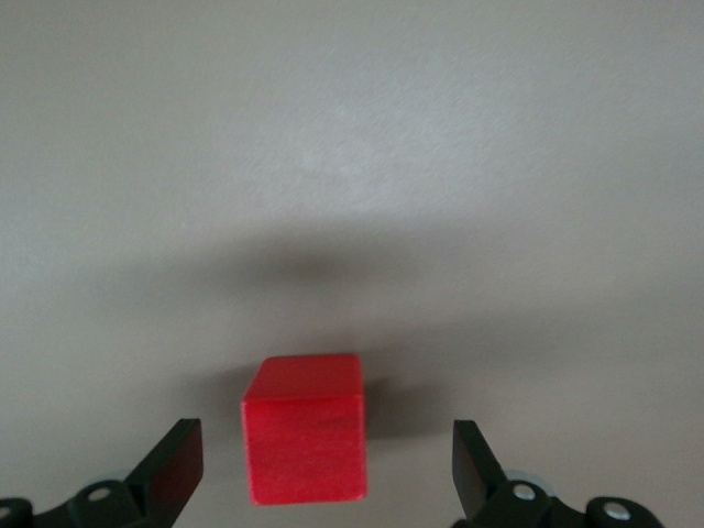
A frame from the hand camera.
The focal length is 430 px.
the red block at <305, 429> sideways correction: 1.1 cm to the left
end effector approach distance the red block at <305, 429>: 1.4 cm
